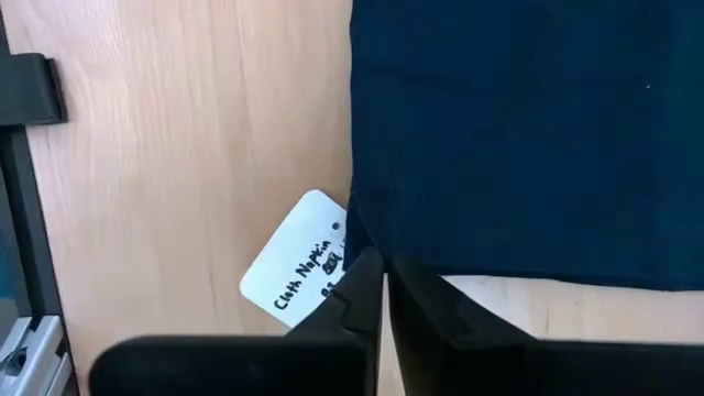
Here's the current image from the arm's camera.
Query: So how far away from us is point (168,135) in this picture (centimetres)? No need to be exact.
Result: 14 centimeters
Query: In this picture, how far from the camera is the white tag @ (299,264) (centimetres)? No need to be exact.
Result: 14 centimeters
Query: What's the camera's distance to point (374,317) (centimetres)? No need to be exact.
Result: 6 centimeters
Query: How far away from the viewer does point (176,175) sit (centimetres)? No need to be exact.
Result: 14 centimeters
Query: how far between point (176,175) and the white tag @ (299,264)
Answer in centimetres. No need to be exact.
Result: 6 centimeters
